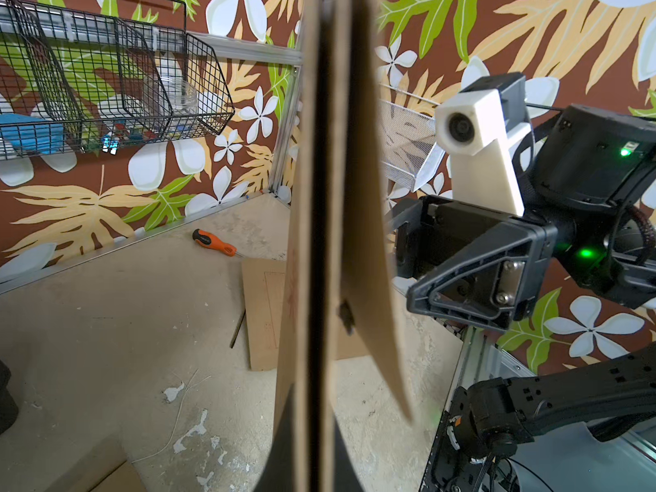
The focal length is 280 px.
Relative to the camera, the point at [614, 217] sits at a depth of 219 millimeters.
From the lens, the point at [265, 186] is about 965 millimeters away.
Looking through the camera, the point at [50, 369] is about 389 millimeters away.
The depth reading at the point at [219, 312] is 547 millimeters.
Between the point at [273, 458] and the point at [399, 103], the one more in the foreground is the point at [273, 458].
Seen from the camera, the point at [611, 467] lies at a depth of 602 millimeters.
